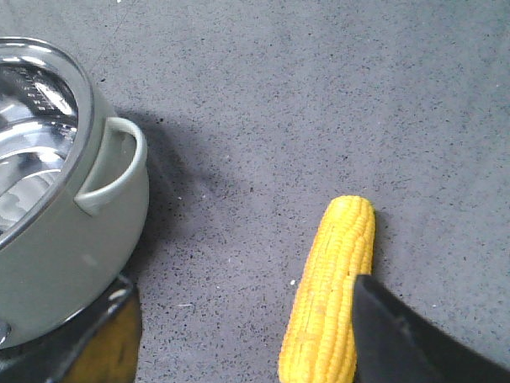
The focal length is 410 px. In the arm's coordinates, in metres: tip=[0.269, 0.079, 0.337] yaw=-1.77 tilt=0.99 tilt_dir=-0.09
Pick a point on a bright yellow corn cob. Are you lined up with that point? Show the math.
Bright yellow corn cob: at (318, 355)
Going straight down, the gripper lands: below the picture
Offset right in the picture ≈ 0.018 m
Offset up in the picture ≈ 0.028 m
Picture right, in the arm's axes = (cos(yaw), sin(yaw)) = (cos(-1.77), sin(-1.77)) = (-0.198, -0.980)
Picture up, in the arm's axes = (-sin(yaw), cos(yaw)) = (0.980, -0.198)
Move = offset right * picture right + offset up * picture up = 0.018 * (-0.198, -0.980) + 0.028 * (0.980, -0.198) = (0.024, -0.023) m
New position = tip + move = (0.269, 0.079) + (0.024, -0.023) = (0.293, 0.056) m
Length of the move = sqrt(0.024^2 + (-0.023)^2) = 0.033 m
Lined up (within 0.02 m)? 0.033 >= 0.02, so no
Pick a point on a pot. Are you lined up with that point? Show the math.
Pot: at (60, 183)
Going straight down, the gripper lands: below the picture
Offset right in the picture ≈ -0.132 m
Offset up in the picture ≈ 0.121 m
Picture right, in the arm's axes = (cos(yaw), sin(yaw)) = (cos(-1.77), sin(-1.77)) = (-0.198, -0.980)
Picture up, in the arm's axes = (-sin(yaw), cos(yaw)) = (0.980, -0.198)
Move = offset right * picture right + offset up * picture up = -0.132 * (-0.198, -0.980) + 0.121 * (0.980, -0.198) = (0.145, 0.105) m
New position = tip + move = (0.269, 0.079) + (0.145, 0.105) = (0.414, 0.184) m
Length of the move = sqrt(0.145^2 + 0.105^2) = 0.179 m
Lined up (within 0.02 m)? 0.179 >= 0.02, so no
